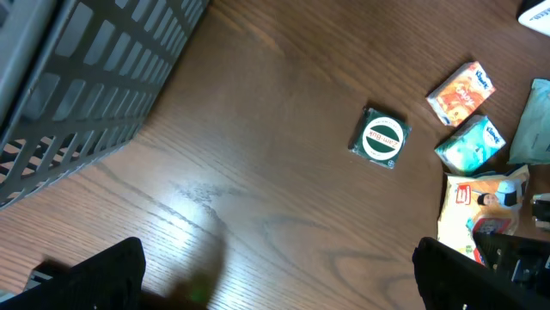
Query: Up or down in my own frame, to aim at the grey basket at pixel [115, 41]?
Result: Up, as the camera sees it.
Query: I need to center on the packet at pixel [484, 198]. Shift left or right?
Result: Right.
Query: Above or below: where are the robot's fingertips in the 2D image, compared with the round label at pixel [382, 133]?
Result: The robot's fingertips appear below the round label at pixel [382, 133] in the 2D image.
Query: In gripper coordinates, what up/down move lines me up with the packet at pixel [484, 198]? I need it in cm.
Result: The up/down offset of the packet at pixel [484, 198] from the tool axis, in the tool frame, is 15.4 cm down.
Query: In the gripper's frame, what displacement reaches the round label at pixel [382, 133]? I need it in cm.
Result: Go 13.8 cm right, 6.2 cm down and 26.8 cm forward.
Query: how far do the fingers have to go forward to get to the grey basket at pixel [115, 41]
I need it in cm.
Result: 11.8 cm or so.
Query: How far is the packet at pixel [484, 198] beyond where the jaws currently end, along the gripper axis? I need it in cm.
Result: About 25.4 cm.
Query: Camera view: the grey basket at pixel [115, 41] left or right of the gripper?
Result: The grey basket at pixel [115, 41]? left.
